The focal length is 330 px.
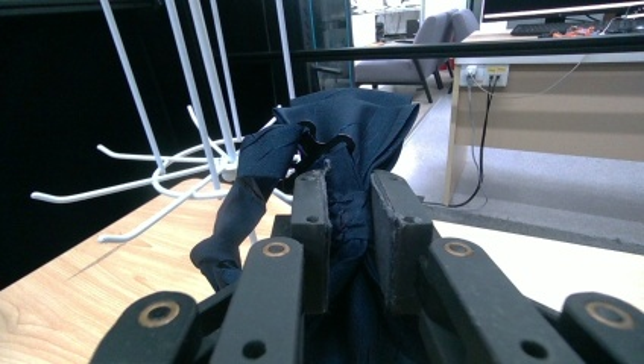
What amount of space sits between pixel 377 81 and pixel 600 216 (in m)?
2.088

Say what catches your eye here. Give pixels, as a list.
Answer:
- navy bow tie (334, 140)

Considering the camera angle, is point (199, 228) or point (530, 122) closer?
point (199, 228)

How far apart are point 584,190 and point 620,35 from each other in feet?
3.566

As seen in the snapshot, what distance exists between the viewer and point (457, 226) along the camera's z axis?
0.453 m

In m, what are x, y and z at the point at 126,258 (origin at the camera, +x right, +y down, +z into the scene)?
(-0.279, 0.111, 0.471)

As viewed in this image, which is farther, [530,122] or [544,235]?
[544,235]

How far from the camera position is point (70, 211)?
105.1 cm

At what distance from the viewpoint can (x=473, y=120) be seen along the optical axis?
135.9 cm

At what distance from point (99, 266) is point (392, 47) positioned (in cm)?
93.2

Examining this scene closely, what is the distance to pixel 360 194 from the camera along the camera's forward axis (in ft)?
0.321

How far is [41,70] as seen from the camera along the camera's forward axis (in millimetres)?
931

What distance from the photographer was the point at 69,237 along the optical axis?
1.059 metres

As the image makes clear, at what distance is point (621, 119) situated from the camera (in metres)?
1.143

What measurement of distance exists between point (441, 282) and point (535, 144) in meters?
1.499

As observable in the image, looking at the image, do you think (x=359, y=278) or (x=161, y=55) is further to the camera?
(x=161, y=55)

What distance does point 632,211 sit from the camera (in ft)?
4.688

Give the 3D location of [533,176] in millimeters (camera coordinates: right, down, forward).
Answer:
(1149, -27, 1774)
